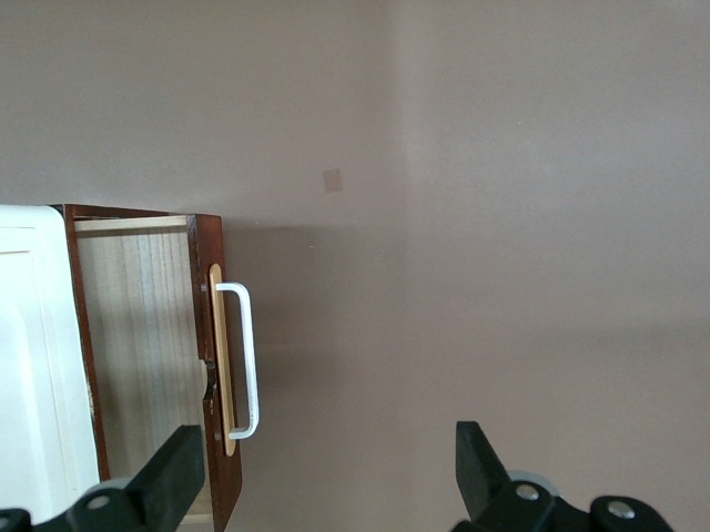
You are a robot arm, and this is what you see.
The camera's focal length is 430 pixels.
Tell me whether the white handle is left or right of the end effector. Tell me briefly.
The white handle is positioned to the gripper's left.
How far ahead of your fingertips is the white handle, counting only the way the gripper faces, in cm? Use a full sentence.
The approach-axis offset between the TCP and the white handle is 26.7 cm.
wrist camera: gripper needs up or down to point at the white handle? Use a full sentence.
To point right at the white handle, the image-frame shift for the gripper is down.
